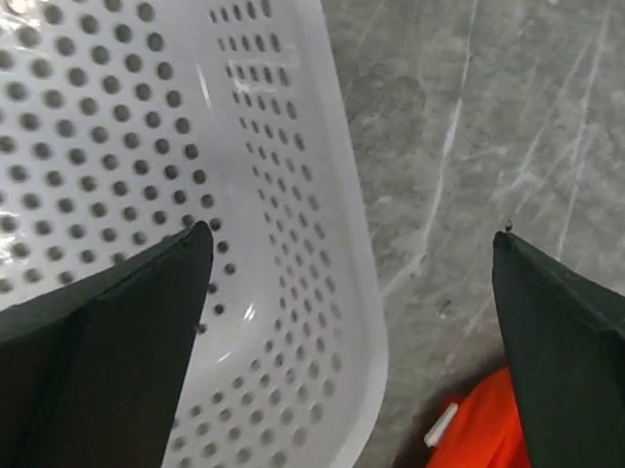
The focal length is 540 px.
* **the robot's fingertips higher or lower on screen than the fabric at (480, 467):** higher
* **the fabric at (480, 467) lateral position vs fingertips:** 6.8 centimeters to the right
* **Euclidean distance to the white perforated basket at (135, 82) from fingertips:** 13.1 centimeters
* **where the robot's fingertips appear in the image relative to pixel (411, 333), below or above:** above
